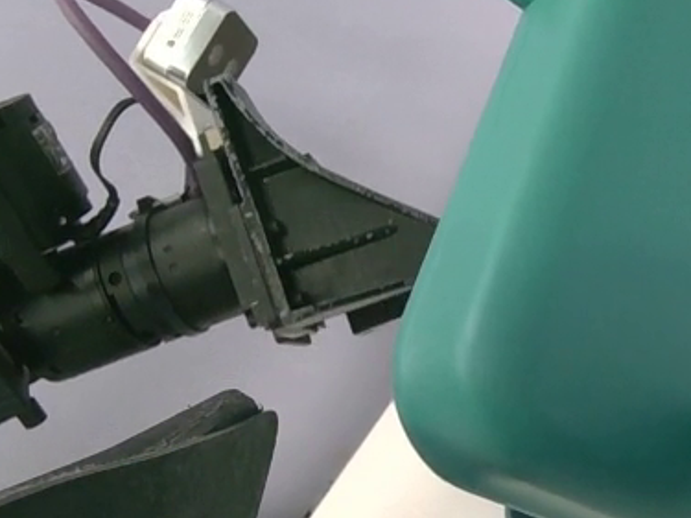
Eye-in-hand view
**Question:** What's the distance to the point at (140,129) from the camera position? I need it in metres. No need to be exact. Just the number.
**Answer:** 0.62

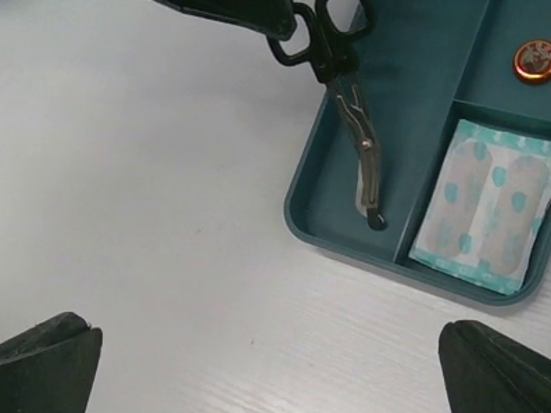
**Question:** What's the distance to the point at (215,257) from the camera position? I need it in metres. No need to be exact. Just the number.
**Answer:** 0.42

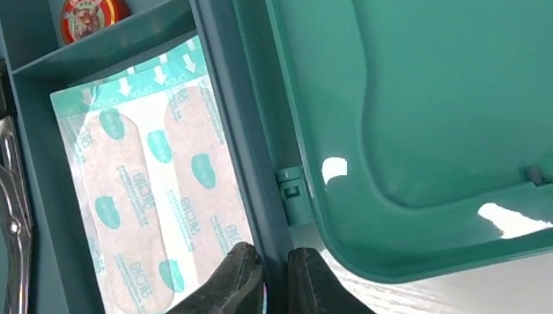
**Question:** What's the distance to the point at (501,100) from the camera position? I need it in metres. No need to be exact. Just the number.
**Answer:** 0.18

